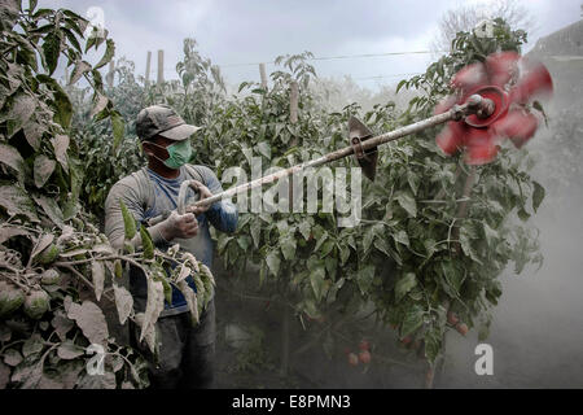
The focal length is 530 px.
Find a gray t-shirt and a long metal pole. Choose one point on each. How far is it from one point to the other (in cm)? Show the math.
Gray t-shirt: pixel (156, 204), depth: about 208.1 cm
Long metal pole: pixel (349, 149), depth: about 167.7 cm
Difference in the image plane: about 73.1 cm
Depth difference = 208.1 - 167.7 = 40.4 cm
Distance = sqrt(difference in the image plane^2 + depth difference^2) = sqrt(73.1^2 + 40.4^2) = 83.5 cm
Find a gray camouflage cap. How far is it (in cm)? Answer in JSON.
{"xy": [162, 123], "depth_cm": 208.2}
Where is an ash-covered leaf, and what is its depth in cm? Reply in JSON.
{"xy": [153, 306], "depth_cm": 119.1}
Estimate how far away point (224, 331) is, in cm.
355.3
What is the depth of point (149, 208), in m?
2.07
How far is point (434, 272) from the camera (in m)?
2.40
